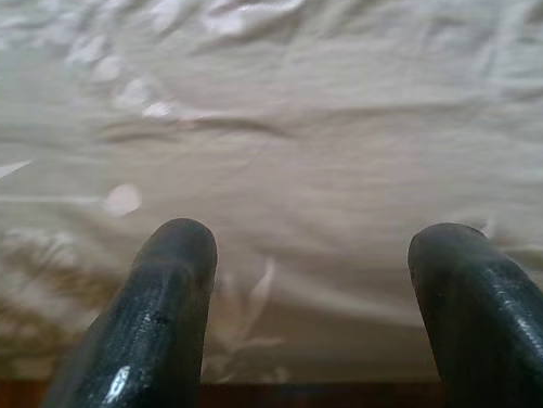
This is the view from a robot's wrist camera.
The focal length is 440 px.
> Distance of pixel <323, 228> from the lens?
26.6 centimetres.
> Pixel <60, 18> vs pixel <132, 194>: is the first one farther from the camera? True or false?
True.
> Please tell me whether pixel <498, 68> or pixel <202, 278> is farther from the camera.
Pixel <498, 68>.
